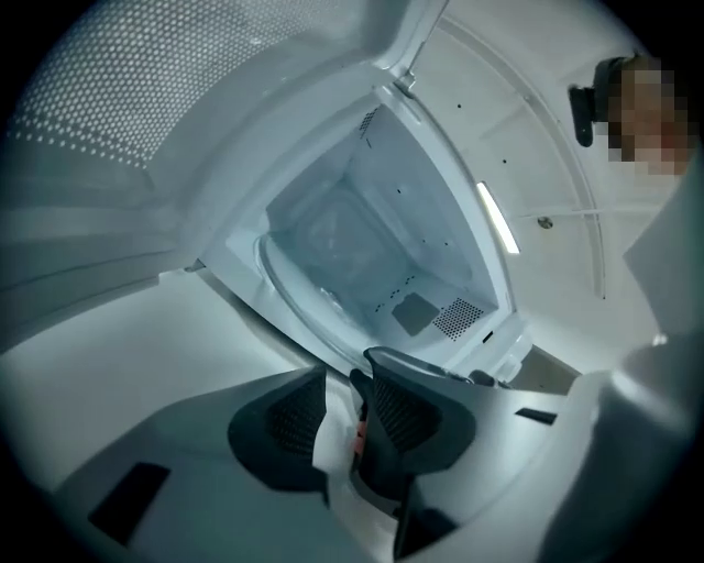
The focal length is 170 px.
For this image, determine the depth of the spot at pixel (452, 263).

roughly 9.9in

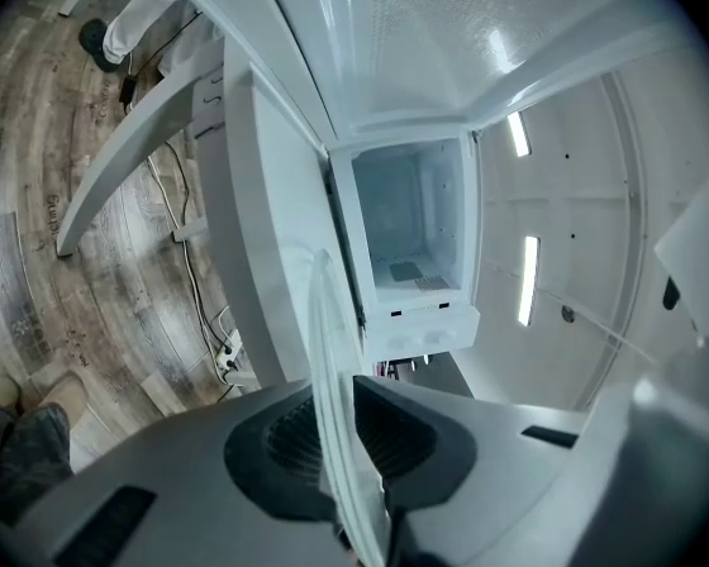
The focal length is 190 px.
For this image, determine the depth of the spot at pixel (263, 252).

roughly 3.9in

